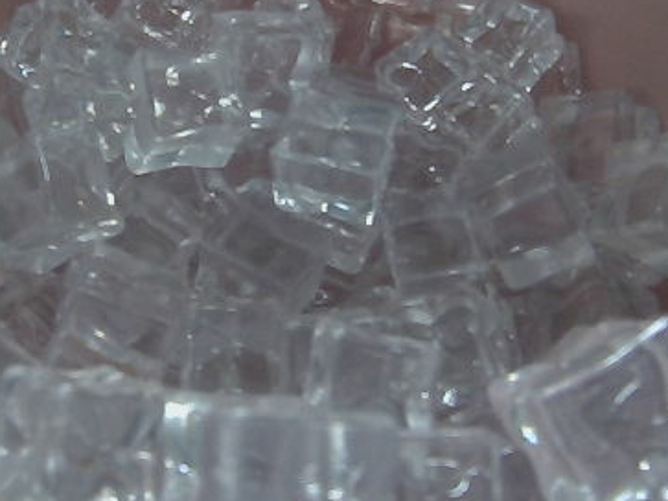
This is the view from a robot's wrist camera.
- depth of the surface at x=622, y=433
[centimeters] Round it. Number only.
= 13
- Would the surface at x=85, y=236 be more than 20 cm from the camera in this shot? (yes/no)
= No
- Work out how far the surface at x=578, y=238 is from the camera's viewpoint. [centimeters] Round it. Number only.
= 19
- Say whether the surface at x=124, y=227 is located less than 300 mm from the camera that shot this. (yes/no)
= Yes
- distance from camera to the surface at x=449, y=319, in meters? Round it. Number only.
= 0.17
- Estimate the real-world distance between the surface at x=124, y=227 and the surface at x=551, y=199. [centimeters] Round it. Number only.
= 9
